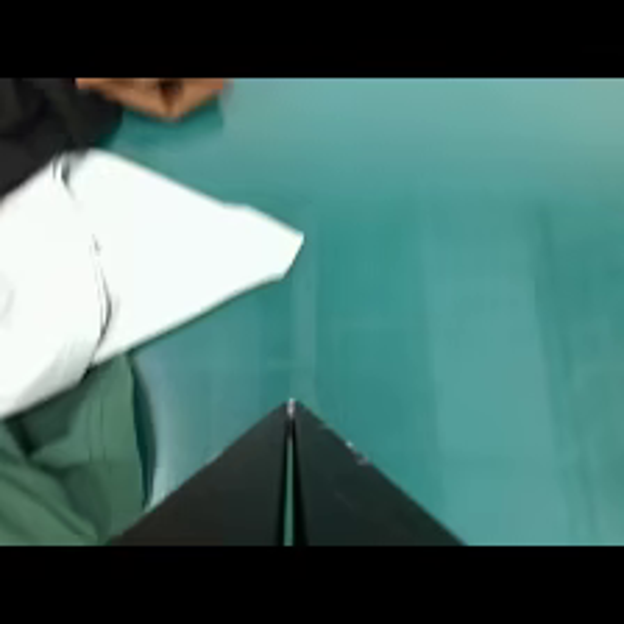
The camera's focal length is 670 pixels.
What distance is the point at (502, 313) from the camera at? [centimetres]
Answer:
~43.0 cm
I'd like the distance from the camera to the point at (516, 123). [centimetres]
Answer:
~48.4 cm
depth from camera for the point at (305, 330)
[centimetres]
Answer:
~40.5 cm
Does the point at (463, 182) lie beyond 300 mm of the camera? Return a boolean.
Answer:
true
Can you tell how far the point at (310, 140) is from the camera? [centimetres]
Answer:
~45.4 cm
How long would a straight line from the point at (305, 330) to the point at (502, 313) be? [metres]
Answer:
~0.131 m
